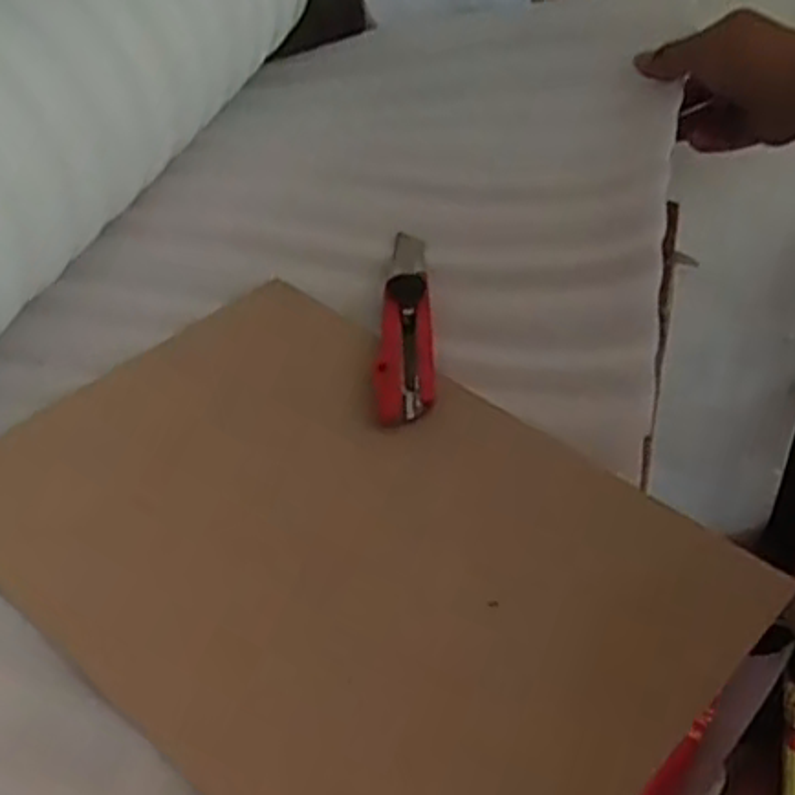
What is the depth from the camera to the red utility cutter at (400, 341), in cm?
57.1
